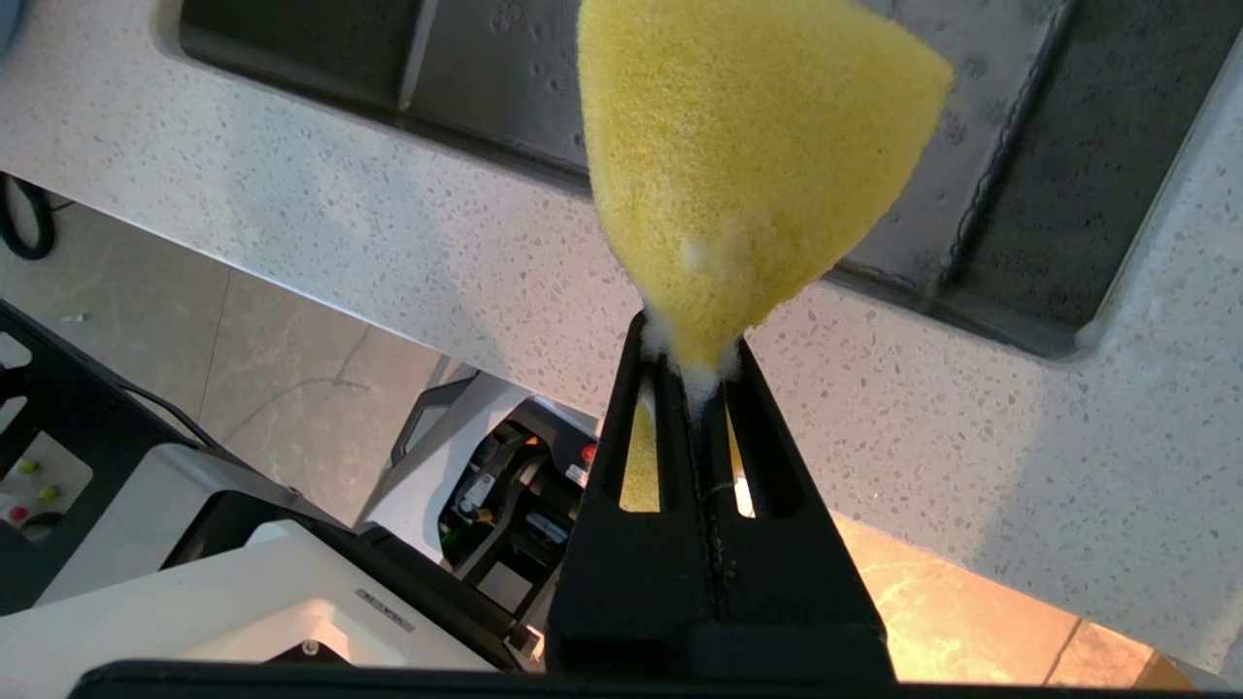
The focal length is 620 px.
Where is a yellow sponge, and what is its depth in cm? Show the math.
Pixel: (761, 100)
Endpoints: (593, 187), (901, 187)
Span in pixels = 901 - 593 = 308 px
Real span ≈ 4.9 cm
Depth = focal length × real span / span in pixels = 620 × 4.9 / 308 = 9.9 cm
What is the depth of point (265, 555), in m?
0.355
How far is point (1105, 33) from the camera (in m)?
0.374
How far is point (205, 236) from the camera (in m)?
0.362
